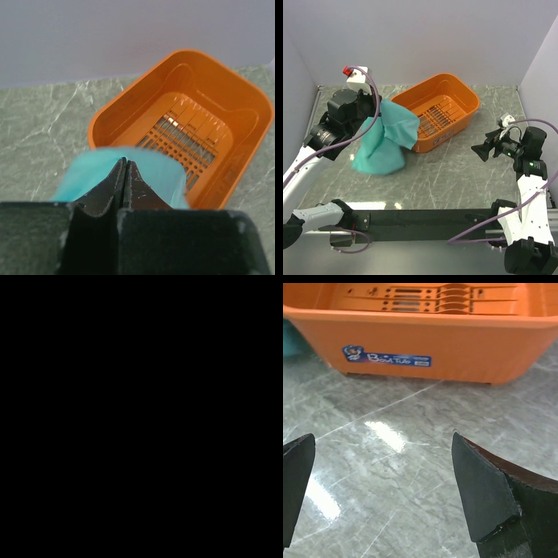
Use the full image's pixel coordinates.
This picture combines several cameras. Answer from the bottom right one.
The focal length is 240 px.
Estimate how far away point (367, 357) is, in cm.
32.7
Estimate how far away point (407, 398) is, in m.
0.385
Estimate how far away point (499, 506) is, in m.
0.083
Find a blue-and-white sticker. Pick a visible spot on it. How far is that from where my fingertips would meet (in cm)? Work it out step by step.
Where the fingertips would meet: at (381, 440), depth ≈ 14.9 cm
Blue-and-white sticker: at (386, 359), depth ≈ 32.5 cm
Forward = object depth - fingertip depth = 32.5 - 14.9 = 17.6 cm
Right of the fingertips ≈ -0.1 cm
Down from the fingertips ≈ -8.8 cm
Distance = sqrt(forward^2 + right^2 + down^2) = sqrt(17.6^2 + (-0.1)^2 + (-8.8)^2) = 19.7 cm
